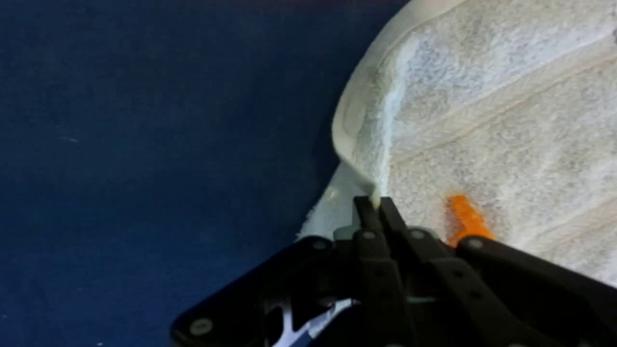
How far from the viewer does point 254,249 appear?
20.8 centimetres

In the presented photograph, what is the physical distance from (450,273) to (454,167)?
116mm

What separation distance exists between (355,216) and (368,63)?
8.1 centimetres

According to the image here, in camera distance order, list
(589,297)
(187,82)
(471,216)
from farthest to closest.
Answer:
(471,216)
(187,82)
(589,297)

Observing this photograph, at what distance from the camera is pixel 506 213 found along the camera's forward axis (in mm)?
210

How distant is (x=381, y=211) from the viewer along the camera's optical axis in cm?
15.7

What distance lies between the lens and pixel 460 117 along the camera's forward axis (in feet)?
0.639

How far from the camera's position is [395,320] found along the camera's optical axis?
0.078m

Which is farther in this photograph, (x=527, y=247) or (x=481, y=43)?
(x=527, y=247)

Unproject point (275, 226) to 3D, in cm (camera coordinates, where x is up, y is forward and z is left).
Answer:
(-3.0, 20.5, 2.1)

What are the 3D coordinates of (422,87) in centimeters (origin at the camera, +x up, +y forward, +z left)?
(4.7, 18.8, -6.0)

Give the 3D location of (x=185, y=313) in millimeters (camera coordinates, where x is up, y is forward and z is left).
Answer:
(-35, 89, 32)

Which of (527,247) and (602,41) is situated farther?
(527,247)

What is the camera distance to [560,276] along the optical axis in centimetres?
10.3

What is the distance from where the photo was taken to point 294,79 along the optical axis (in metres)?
0.185

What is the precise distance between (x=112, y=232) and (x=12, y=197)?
2.07 inches

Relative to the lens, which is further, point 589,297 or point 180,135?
point 180,135

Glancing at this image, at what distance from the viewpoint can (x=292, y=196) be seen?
201mm

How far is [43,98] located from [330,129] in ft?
0.482

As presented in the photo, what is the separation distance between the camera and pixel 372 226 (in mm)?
138

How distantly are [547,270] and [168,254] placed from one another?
0.183 meters

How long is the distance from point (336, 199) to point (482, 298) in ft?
0.367

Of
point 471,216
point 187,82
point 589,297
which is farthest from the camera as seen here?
point 471,216
